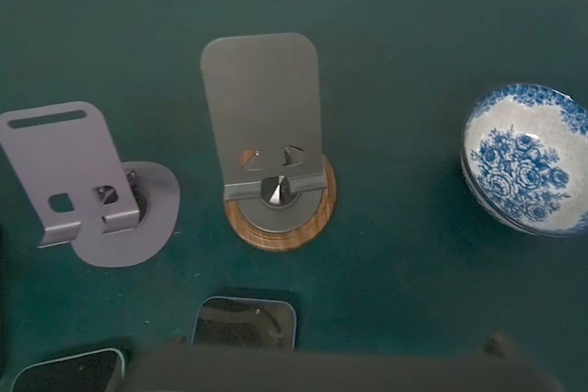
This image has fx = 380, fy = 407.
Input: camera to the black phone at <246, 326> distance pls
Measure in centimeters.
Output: 27.2 centimeters from the camera.
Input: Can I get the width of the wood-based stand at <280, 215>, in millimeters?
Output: 69 millimeters wide.
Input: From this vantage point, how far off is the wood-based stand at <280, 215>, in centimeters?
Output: Estimated at 30.7 centimeters.
